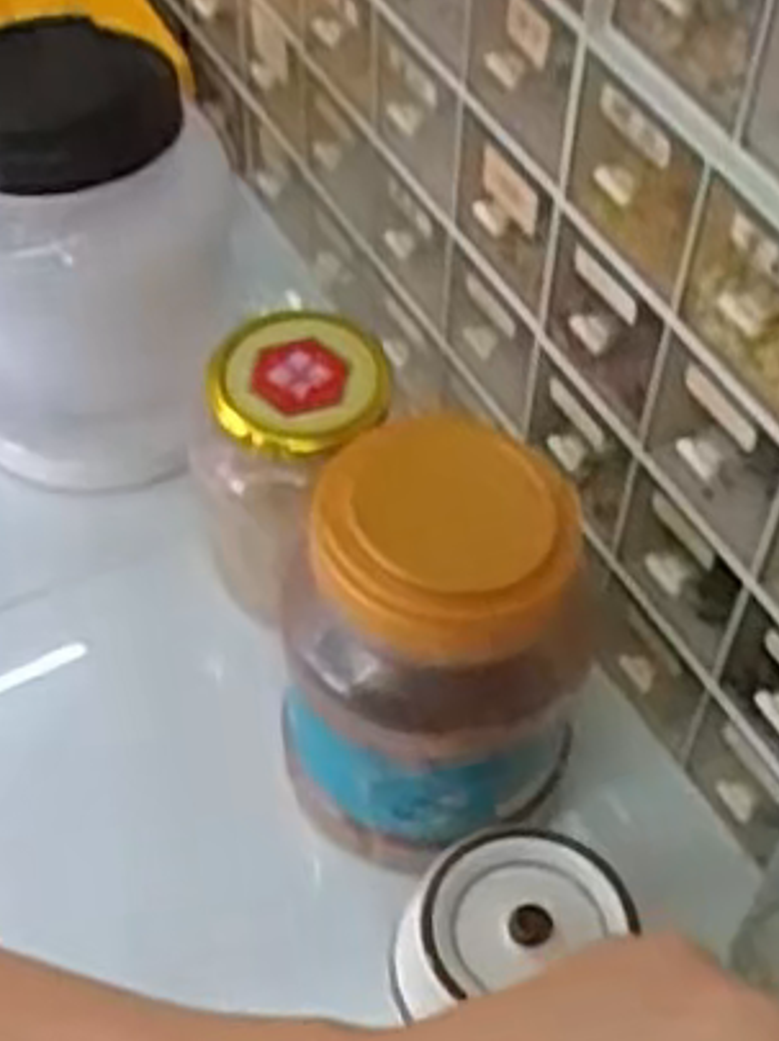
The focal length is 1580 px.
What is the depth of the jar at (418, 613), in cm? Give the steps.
Opposite edges: (421, 413), (418, 867)
True span ≈ 19.2 cm
Apparent span = √((421 − 418)² + (867 − 413)²) = 454 px
Depth = focal length × true span ÷ apparent span = 1580 × 19.2 ÷ 454 = 66.8 cm
